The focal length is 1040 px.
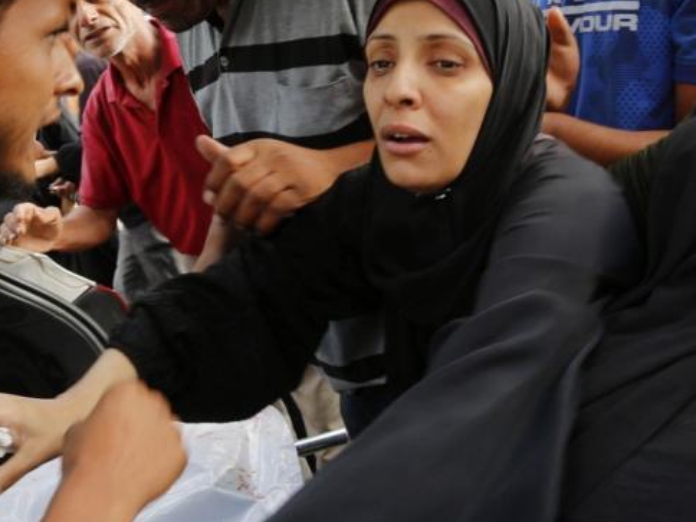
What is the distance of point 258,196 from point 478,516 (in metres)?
0.92

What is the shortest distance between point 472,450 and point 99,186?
2.12 metres

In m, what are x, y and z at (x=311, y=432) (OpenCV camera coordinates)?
(-0.12, 0.59, 3.63)

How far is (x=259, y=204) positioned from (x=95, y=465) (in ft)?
2.73

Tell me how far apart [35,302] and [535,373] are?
1514mm

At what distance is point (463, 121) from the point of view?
5.73ft

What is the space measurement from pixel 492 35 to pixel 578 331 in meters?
0.63

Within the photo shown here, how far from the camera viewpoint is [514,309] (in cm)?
138

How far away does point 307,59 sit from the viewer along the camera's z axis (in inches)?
84.5

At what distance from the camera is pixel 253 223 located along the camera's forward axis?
196 centimetres

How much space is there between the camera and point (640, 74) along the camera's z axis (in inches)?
99.8

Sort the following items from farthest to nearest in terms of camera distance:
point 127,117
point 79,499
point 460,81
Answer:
point 127,117 > point 460,81 > point 79,499

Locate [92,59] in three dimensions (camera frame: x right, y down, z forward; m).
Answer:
(-1.04, -0.83, 4.35)

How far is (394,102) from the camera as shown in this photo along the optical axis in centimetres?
174

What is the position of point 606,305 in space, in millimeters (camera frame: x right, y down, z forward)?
(371, 64, 1471)

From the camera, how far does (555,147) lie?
6.07 feet

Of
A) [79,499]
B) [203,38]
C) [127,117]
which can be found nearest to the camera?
[79,499]

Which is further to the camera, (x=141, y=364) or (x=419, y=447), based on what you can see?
(x=141, y=364)

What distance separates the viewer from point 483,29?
1760 mm

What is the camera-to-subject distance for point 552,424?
1263mm

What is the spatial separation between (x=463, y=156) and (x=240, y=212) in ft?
1.48

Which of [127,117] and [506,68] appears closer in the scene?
[506,68]

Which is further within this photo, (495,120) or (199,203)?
(199,203)
